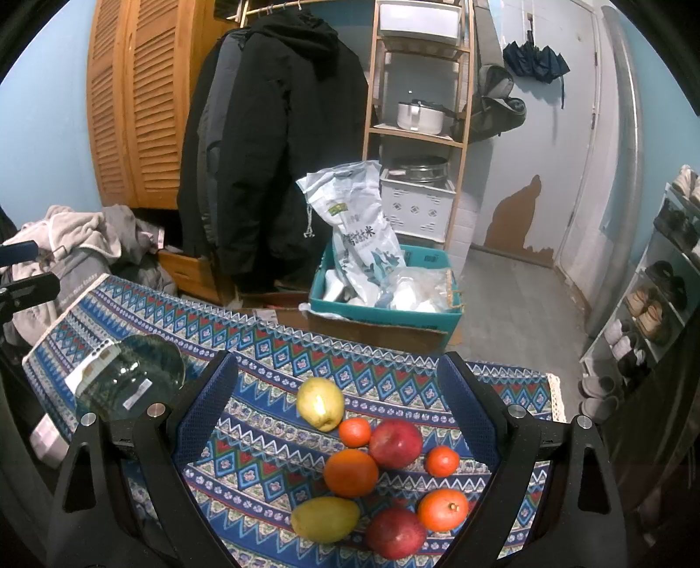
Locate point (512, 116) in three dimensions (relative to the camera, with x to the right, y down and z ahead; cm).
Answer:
(49.1, -46.9, 53.5)

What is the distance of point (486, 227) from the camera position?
4.830ft

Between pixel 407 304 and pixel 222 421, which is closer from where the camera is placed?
pixel 222 421

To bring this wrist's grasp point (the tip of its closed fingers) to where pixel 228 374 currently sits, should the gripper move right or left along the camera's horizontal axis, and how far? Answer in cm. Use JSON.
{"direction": "left", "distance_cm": 4.6}

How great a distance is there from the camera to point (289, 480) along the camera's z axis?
0.924 ft

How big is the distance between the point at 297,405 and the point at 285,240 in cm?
49.6

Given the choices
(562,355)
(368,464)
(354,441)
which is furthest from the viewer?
(562,355)

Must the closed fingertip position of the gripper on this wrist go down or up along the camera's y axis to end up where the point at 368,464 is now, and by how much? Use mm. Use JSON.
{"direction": "down", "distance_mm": 178}

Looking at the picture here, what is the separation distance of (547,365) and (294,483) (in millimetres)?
1081

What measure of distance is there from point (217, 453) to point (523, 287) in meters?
1.555

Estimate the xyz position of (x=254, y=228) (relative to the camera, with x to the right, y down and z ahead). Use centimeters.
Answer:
(-22.1, -14.2, 68.1)

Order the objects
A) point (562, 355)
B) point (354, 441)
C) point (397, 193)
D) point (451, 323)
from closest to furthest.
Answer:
point (354, 441) → point (451, 323) → point (397, 193) → point (562, 355)

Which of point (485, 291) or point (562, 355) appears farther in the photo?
point (485, 291)

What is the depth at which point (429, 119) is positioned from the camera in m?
0.647

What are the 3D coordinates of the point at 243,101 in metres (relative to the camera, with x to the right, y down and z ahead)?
(-0.224, -0.430, 0.507)

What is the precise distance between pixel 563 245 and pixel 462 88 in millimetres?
1292

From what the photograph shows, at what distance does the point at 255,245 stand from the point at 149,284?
0.579 metres

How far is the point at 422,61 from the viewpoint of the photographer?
27.94 inches

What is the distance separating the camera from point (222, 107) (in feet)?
1.718

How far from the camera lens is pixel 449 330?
0.589 metres

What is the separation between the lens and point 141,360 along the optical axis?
0.388 meters

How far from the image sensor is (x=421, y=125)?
2.171ft

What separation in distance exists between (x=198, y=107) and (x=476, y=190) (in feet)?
3.402

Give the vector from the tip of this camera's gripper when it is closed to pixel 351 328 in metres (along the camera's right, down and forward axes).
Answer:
(0.029, 0.070, 0.487)

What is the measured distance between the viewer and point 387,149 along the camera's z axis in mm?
927

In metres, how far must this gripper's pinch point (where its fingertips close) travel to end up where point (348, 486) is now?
0.231

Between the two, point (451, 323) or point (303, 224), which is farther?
point (303, 224)
